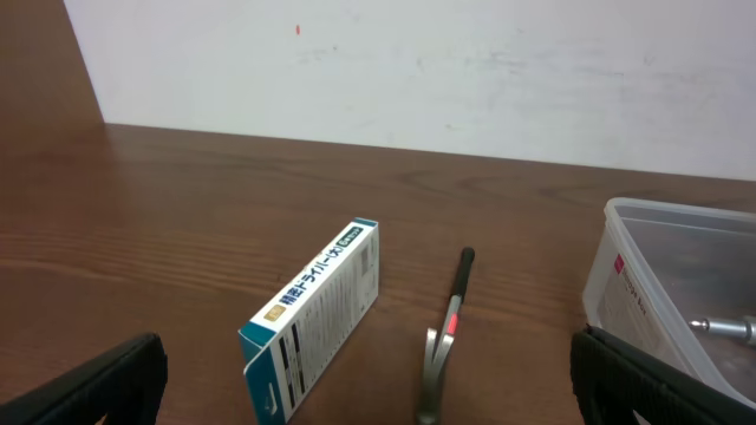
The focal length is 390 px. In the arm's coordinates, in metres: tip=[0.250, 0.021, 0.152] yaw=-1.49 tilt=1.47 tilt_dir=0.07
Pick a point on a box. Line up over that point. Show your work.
Box: pixel (295, 334)
Spot straight below the gripper: below the image
Gap right in the image ≈ -0.042 m
Gap up in the image ≈ 0.092 m
Image right, in the arm's axes = (cos(yaw), sin(yaw)) = (cos(-1.49), sin(-1.49)) = (0.081, -0.997)
Image up, in the arm's axes = (-sin(yaw), cos(yaw)) = (0.997, 0.081)
Move = gap right * image right + gap up * image up = -0.042 * (0.081, -0.997) + 0.092 * (0.997, 0.081) = (0.088, 0.049) m
Goal = tip + move = (0.250, 0.021) + (0.088, 0.049) = (0.338, 0.070) m
Distance to move = sqrt(0.088^2 + 0.049^2) = 0.101 m
Lined up before the move (within 0.02 m)? 0.101 >= 0.02, so no
